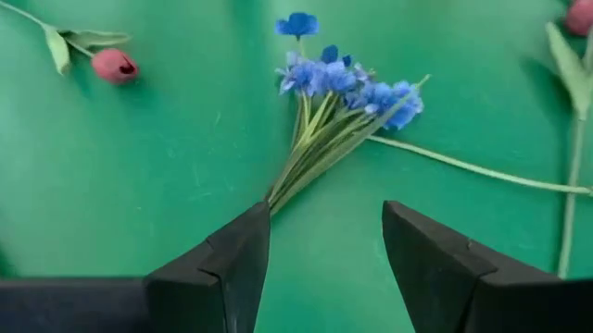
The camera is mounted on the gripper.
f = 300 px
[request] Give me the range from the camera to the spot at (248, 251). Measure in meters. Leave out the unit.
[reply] 0.073
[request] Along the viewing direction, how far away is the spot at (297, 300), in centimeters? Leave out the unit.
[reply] 21.1
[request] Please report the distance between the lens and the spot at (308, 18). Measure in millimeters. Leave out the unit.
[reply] 254
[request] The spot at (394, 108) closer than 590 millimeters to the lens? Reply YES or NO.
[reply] YES
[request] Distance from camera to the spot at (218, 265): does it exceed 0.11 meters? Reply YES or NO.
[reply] NO
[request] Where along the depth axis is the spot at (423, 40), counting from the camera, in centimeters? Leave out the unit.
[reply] 32.2
